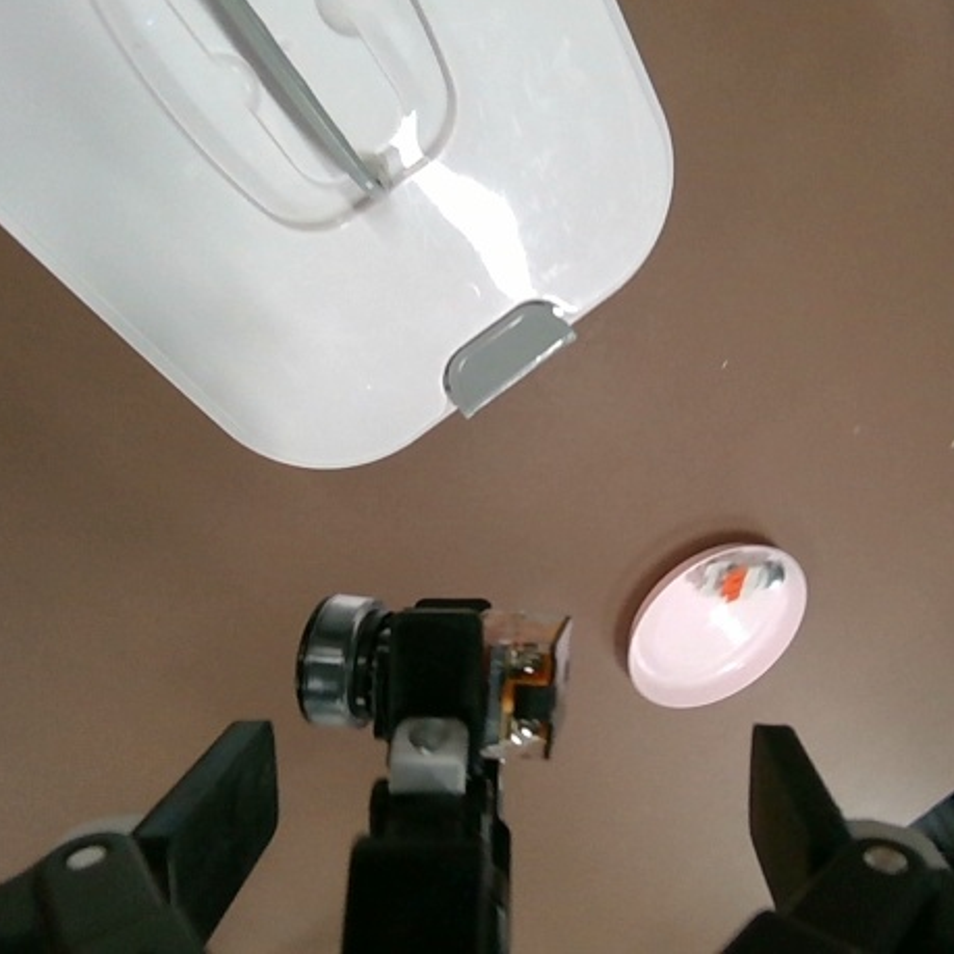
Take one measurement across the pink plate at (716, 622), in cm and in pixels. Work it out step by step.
Real size ≈ 18.6 cm
Edge pixels: (643, 695), (786, 553)
Apparent size = √((786 - 643)² + (695 - 553)²) = 202 px
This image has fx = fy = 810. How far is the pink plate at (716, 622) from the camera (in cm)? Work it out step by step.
Depth = focal length · real size / apparent size = 810 · 18.6 / 202 = 74.6 cm
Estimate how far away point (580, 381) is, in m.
0.58
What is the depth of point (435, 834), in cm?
18.3
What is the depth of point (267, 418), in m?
0.35
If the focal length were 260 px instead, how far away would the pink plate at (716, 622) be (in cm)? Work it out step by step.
Depth = focal length · real size / apparent size = 260 · 18.6 / 202 = 23.9 cm
